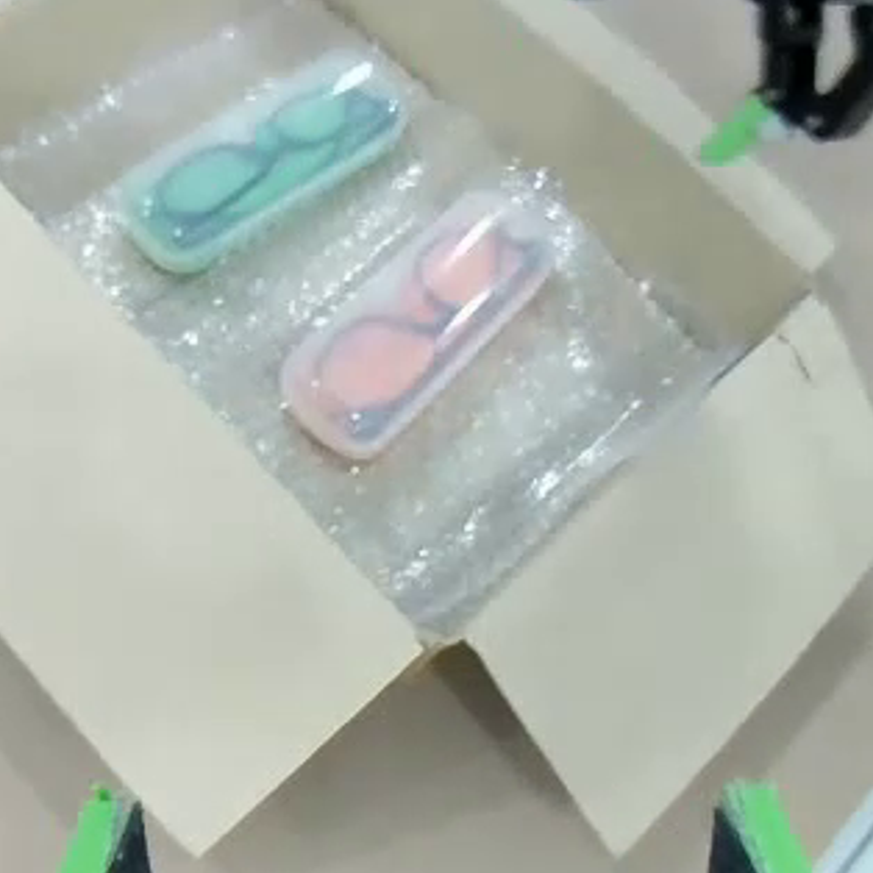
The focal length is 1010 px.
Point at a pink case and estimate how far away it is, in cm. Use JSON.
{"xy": [362, 376], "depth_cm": 47.2}
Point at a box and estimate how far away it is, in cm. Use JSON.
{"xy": [182, 607], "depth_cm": 37.6}
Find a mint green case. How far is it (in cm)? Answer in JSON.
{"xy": [287, 145], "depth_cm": 48.8}
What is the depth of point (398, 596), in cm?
45.5
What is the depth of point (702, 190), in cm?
46.1
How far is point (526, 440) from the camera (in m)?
0.489
